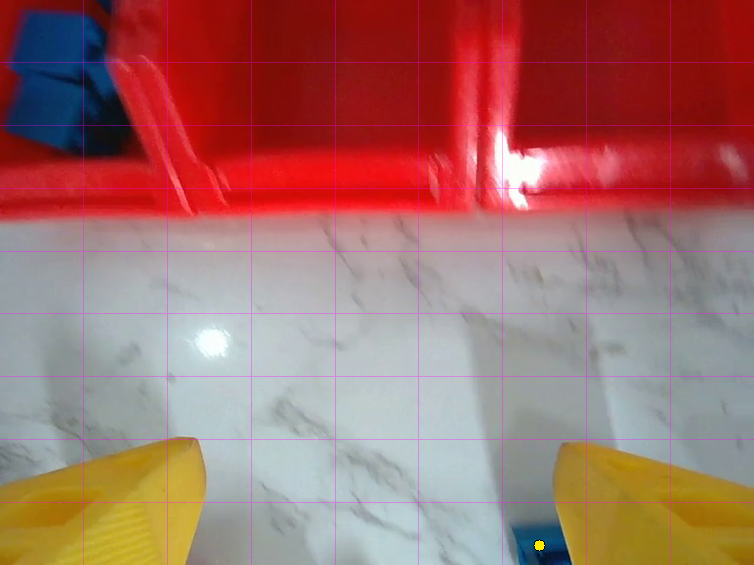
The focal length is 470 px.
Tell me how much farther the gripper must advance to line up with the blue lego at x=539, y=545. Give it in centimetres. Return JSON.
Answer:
{"value_cm": 4.5}
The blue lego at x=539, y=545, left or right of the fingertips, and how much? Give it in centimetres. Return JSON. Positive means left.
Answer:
{"left_cm": -5.9}
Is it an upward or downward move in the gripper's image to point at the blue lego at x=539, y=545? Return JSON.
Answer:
{"value": "down"}
